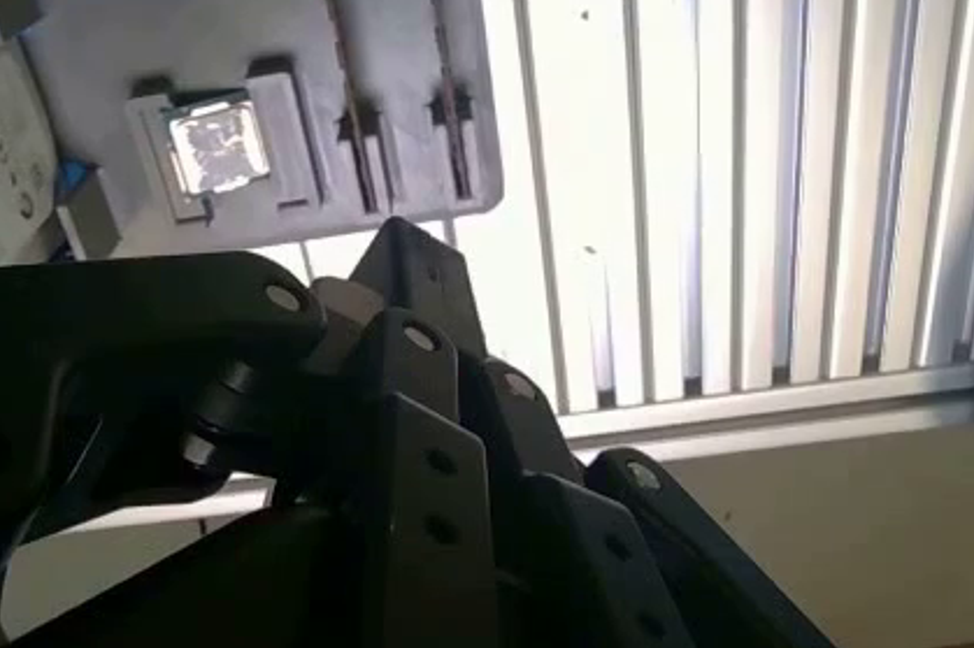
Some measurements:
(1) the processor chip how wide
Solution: 0.035 meters
